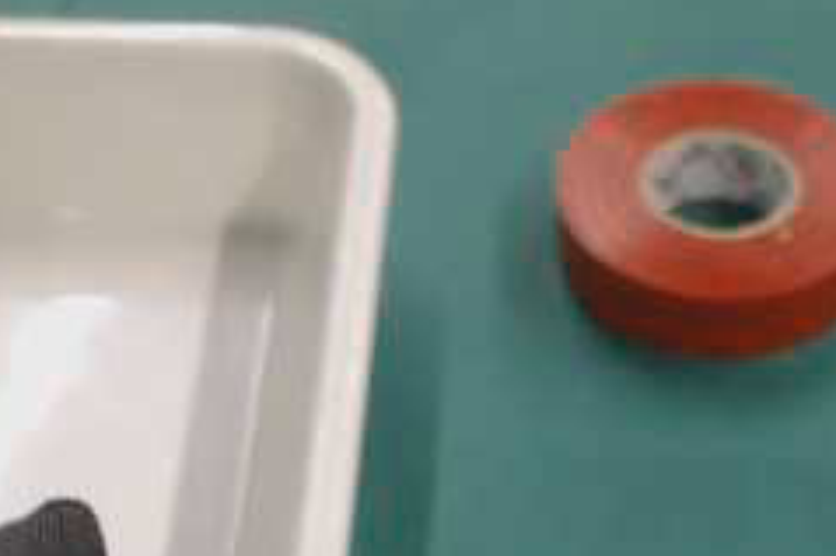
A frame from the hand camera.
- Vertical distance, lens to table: 360 mm
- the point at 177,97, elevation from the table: 31 mm
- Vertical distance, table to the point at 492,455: 0 mm
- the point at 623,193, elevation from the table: 18 mm
